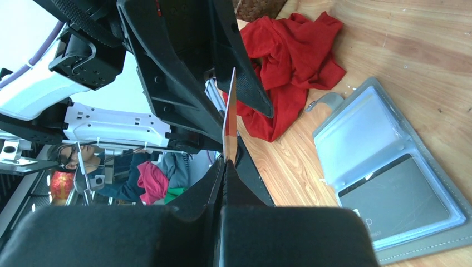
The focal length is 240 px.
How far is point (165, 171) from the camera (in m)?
0.94
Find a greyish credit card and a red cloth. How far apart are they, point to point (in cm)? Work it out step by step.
Greyish credit card: at (392, 198), depth ≈ 20.2 cm
Red cloth: at (290, 41), depth ≈ 32.6 cm
Offset across the image ≈ 18.9 cm
Depth offset = 32.6 − 20.2 = 12.4 cm
Distance = √(offset across the image² + depth offset²) = √(18.9² + 12.4²) = 22.6 cm
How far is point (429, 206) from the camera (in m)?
0.18
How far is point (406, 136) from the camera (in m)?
0.20
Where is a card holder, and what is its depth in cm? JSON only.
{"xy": [364, 137], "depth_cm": 23.0}
